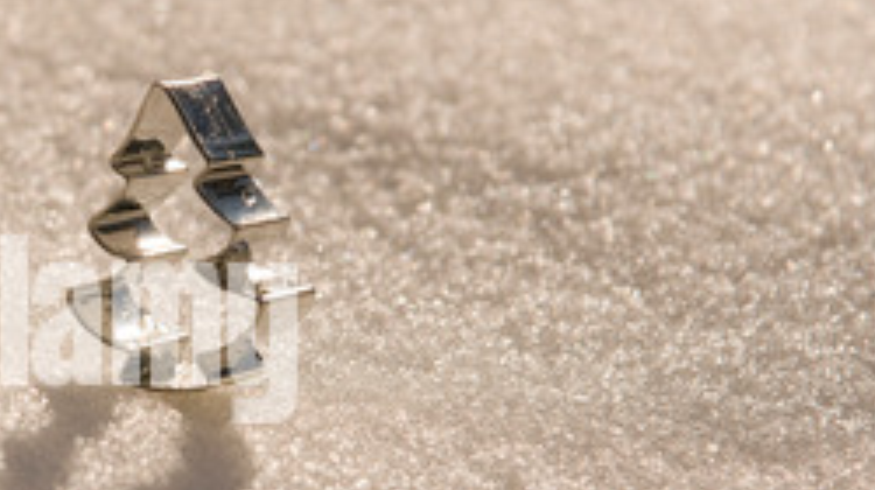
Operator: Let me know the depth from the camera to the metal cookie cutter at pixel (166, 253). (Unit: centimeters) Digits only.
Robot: 57
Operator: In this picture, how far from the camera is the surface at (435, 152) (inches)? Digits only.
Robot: 25
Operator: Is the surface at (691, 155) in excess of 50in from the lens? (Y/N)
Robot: N
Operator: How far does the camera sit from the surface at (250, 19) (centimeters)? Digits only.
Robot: 67
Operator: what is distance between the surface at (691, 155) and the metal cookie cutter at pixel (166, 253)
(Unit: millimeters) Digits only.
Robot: 142
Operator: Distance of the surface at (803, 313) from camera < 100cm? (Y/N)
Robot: Y
